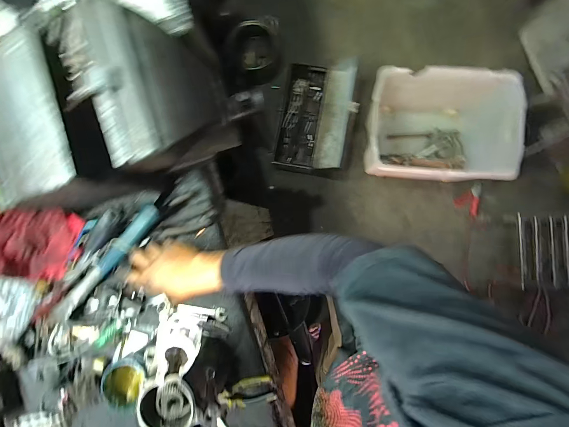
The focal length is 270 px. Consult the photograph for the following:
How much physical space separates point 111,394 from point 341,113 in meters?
1.16

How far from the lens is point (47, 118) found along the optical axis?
0.31 metres

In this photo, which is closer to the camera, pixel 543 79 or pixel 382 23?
pixel 543 79

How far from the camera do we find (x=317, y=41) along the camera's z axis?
146.7 centimetres

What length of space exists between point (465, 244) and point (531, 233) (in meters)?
0.26

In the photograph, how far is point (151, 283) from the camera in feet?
1.36

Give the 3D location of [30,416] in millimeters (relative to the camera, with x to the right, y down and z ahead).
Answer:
(-523, 417, 552)

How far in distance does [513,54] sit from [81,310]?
6.978 feet

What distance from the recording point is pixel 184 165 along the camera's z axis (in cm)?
52.6

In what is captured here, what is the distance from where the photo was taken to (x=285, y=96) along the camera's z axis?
1.36 metres

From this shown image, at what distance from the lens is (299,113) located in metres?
1.42

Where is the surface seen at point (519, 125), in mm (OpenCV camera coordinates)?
(899, -338, 1025)

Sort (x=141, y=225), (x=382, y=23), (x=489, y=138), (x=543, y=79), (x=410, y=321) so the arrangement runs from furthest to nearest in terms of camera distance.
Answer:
(x=382, y=23), (x=543, y=79), (x=489, y=138), (x=141, y=225), (x=410, y=321)

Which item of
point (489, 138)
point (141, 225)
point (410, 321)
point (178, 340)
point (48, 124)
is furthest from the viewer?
point (489, 138)

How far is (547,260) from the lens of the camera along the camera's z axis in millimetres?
1177

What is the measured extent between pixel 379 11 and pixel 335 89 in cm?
66.3

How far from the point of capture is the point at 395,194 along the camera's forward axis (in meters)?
1.41

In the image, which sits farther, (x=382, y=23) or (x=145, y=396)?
(x=382, y=23)

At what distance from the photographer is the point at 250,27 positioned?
1221 mm

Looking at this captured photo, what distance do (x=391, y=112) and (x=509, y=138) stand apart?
1.675ft

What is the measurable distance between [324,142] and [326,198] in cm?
29.2

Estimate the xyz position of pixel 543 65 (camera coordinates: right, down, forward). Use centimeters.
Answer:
(123.1, -70.6, 127.6)
